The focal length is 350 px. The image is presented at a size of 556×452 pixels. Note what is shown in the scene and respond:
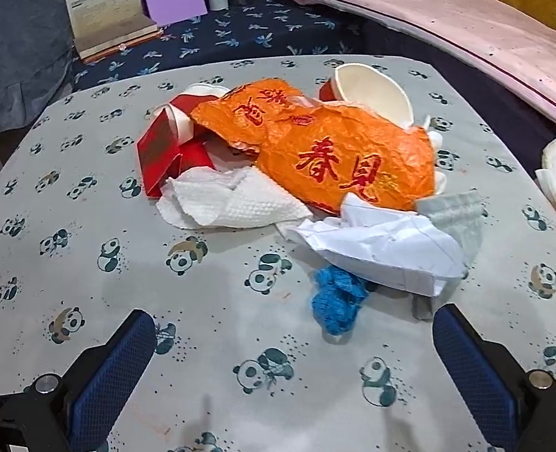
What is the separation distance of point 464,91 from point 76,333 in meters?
0.81

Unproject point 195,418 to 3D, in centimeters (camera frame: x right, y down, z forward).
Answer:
(-5.1, 11.9, 18.5)

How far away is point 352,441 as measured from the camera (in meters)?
0.17

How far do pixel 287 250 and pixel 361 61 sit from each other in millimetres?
387

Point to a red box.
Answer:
(164, 152)

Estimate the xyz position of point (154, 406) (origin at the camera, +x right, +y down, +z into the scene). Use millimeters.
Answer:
(-79, 116, 189)

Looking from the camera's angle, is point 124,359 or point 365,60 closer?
point 124,359

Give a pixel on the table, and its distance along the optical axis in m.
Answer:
[66,237], 0.284 m

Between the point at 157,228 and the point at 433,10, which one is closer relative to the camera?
the point at 157,228

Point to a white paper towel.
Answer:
(229, 201)

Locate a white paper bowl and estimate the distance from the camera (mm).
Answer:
(371, 91), 282 mm

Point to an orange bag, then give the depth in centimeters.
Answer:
(335, 152), 24.9 centimeters

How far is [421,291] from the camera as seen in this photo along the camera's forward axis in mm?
192

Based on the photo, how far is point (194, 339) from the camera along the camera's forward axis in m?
0.22

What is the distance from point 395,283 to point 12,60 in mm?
988

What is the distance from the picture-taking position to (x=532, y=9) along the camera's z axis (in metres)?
0.77

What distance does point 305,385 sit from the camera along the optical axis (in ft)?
0.65

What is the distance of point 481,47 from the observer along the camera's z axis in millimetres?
466

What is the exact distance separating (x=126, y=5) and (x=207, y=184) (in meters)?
0.83

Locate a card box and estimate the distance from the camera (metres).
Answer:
(103,2), 0.694 metres

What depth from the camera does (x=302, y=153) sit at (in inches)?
10.34

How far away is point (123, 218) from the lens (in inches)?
11.65

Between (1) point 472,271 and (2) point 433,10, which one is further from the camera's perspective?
(2) point 433,10
